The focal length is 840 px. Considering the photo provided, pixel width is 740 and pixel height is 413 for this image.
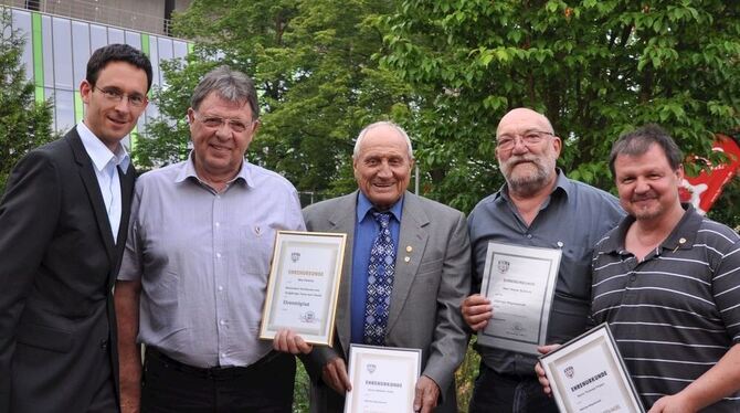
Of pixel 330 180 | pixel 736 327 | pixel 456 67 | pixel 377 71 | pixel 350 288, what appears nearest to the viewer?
pixel 736 327

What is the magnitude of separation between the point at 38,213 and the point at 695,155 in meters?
8.04

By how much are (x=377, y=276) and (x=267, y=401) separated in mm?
859

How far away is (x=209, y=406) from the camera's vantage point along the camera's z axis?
4.17 meters

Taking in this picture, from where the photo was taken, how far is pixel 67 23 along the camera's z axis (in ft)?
137

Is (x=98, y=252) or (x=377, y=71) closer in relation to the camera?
(x=98, y=252)

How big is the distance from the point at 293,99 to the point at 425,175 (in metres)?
11.4

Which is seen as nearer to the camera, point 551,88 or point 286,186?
point 286,186

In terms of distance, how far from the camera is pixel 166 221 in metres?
4.20

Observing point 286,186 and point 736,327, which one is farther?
point 286,186

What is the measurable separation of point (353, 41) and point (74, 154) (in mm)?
22586

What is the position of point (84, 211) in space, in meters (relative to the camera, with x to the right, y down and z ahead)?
(-1.27, 0.02, 3.75)

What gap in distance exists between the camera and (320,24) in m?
26.2

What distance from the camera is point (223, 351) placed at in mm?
4133

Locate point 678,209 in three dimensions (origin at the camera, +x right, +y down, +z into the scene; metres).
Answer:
(1.44, 0.01, 3.93)

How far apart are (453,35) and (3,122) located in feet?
26.2

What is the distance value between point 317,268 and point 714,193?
7132mm

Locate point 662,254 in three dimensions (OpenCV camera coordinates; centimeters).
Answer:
(132, 22, 380)

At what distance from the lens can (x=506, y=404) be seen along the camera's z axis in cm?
450

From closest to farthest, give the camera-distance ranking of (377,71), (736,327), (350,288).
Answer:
1. (736,327)
2. (350,288)
3. (377,71)

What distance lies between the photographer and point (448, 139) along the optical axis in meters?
11.1

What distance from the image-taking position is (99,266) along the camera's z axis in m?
3.78

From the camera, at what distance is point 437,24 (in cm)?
1066
